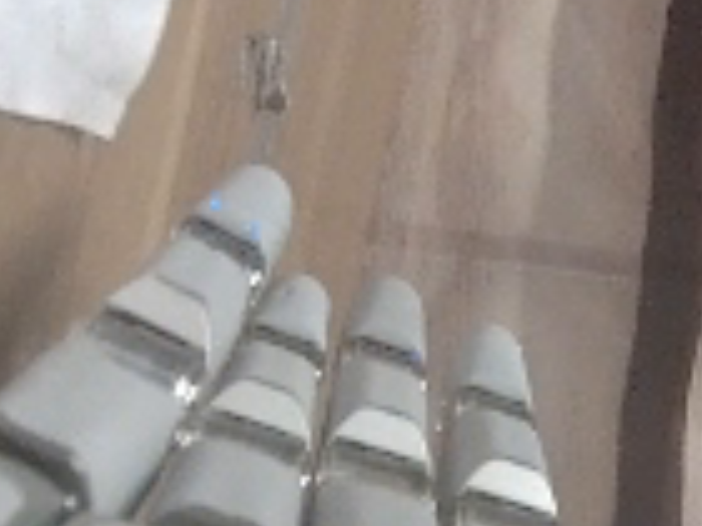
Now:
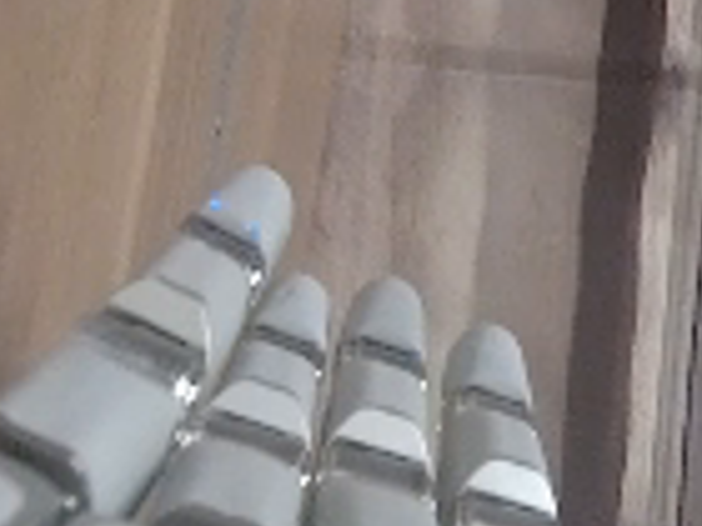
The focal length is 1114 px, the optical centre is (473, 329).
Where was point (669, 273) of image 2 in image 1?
out of view
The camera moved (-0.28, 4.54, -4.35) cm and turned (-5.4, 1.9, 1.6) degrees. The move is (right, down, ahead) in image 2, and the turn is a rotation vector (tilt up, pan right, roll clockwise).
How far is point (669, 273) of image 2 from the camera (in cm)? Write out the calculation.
Match in image 1: out of view, so can't triangulate
Depth by eye ≈ 62.4 cm
